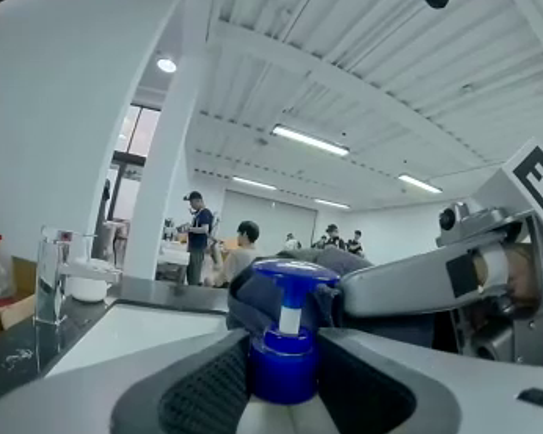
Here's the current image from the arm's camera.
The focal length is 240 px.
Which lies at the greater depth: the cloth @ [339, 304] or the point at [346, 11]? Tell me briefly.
the point at [346, 11]
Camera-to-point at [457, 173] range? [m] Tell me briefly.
About 3.5 meters from the camera.
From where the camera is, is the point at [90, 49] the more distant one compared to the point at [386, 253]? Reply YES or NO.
NO
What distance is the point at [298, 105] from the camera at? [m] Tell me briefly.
Around 3.0 meters.
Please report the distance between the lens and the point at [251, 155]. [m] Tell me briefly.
4.3 meters from the camera.
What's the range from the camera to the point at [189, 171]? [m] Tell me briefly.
4.8 meters or so.
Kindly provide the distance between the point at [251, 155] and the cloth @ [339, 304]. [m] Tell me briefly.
The distance is about 4.4 meters.
